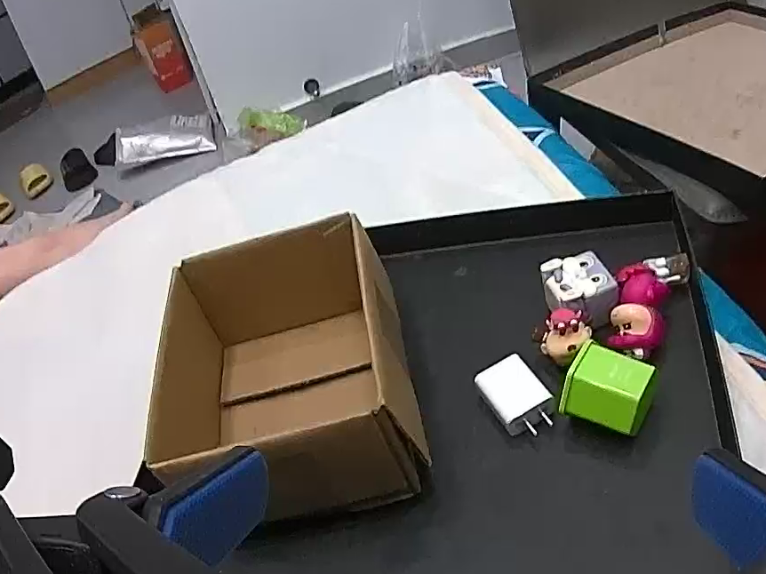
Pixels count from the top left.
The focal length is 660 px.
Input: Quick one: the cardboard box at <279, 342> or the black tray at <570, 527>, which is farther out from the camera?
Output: the cardboard box
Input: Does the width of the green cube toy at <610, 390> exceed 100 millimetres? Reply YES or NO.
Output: NO
